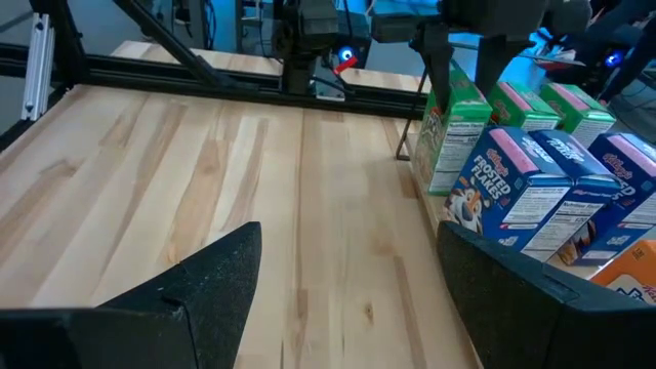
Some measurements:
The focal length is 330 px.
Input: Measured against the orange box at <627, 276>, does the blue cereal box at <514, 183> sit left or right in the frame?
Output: left
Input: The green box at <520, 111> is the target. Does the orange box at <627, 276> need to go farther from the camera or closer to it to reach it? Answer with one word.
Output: farther
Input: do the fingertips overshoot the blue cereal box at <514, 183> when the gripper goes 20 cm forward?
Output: Yes.
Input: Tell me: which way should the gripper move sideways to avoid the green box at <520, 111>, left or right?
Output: left
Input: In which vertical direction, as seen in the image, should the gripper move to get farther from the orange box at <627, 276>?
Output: up
